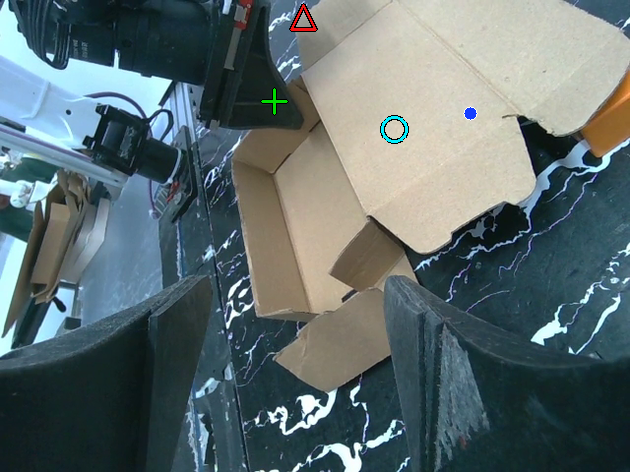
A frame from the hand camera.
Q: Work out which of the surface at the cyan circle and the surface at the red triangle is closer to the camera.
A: surface at the cyan circle
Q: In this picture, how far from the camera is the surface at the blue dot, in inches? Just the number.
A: 8.0
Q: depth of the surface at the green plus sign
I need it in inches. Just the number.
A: 12.7
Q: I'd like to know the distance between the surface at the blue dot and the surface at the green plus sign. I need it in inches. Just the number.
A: 6.8
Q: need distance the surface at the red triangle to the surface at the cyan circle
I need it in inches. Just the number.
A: 6.5
